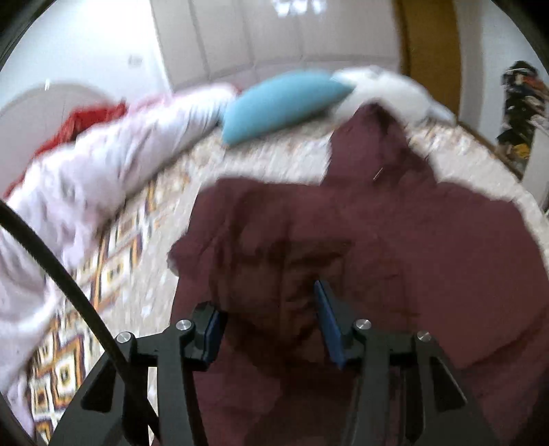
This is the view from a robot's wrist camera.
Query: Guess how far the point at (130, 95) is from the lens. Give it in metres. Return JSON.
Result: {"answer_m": 1.095}
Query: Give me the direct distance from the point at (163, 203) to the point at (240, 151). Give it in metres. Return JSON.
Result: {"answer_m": 0.244}
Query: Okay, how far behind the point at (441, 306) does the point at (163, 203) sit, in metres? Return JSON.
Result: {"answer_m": 0.274}
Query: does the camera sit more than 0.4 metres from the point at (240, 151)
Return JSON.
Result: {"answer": true}
